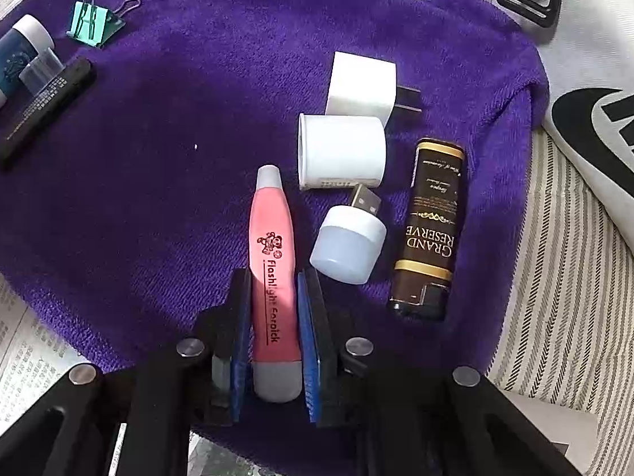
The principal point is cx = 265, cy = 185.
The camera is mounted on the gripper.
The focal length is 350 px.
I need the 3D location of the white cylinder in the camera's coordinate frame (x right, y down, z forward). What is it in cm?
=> (2.4, -1.4, 12.3)
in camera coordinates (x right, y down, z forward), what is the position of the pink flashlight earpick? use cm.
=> (-0.1, 1.6, 12.5)
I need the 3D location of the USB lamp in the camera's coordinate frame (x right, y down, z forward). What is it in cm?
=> (2.5, 1.7, 11.3)
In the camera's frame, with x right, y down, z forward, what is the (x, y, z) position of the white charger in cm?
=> (3.6, -4.5, 13.8)
